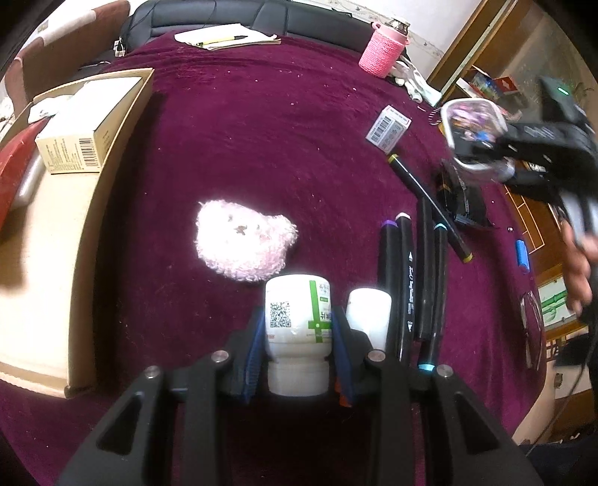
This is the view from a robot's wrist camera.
(1) Work out how far the green-striped label at (298, 335) is from the camera's viewpoint. (in cm) Reply in plain English.
Solution: The camera is 9.7 cm from the green-striped label at (298, 335).
(2) How far off is the point at (404, 168) from whoever took this picture (cm)? Reply in plain English.
Solution: Roughly 22.8 cm.
(3) Compare the depth of the maroon-clothed desk at (262, 131) and the fluffy pink plush toy at (245, 245). Which is farther? Reply in plain English.
Solution: The maroon-clothed desk, by depth.
(4) closer one? the point at (382, 304) / the point at (379, 390)
Reply in plain English.
Solution: The point at (379, 390) is closest.
(5) Pick the farther one: the point at (174, 207) or the point at (445, 288). Reply in plain English.
Solution: Looks like the point at (445, 288).
(6) what is distance of the point at (412, 154) to the camera
(in cm) Reply in plain English.
Solution: Depth: 27.6 cm.
(7) I want to know how far the point at (450, 192) is from the camera. (in cm) Reply in plain English.
Solution: That's 23.3 cm.
